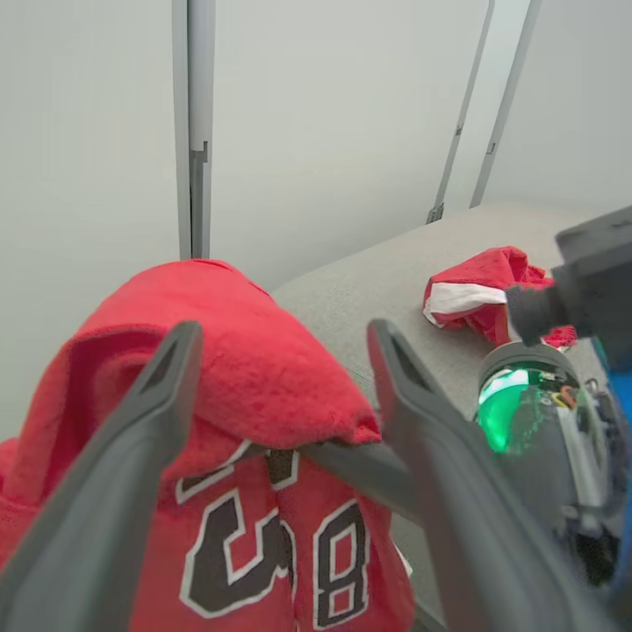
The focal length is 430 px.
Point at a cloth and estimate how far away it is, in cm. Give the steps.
Position in the image: (463, 299)
Endpoints: (456, 329), (515, 248)
Size in the image = sqrt((515 - 456)^2 + (329 - 248)^2) = 100 px
Physical size: about 11.3 cm
Depth = focal length * physical size / size in the image = 430 * 11.3 / 100 = 48.6 cm
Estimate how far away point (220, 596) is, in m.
0.141
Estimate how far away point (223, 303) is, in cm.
12.7
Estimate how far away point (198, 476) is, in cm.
13.2
